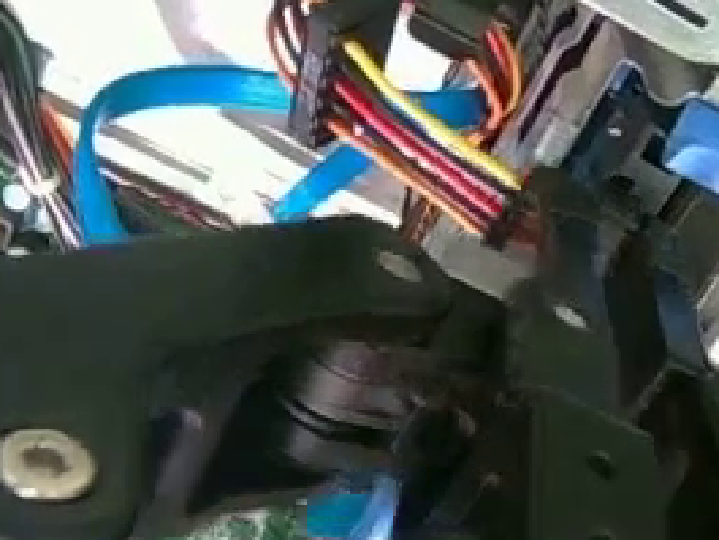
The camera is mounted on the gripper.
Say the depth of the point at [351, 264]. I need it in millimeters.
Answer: Approx. 108 millimeters
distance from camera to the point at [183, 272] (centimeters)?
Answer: Approx. 9.6 centimeters
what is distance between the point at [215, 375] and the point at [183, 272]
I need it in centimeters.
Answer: Approx. 1.0 centimeters
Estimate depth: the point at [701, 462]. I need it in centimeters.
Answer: Approx. 11.1 centimeters
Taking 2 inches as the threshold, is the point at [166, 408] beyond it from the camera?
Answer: Yes
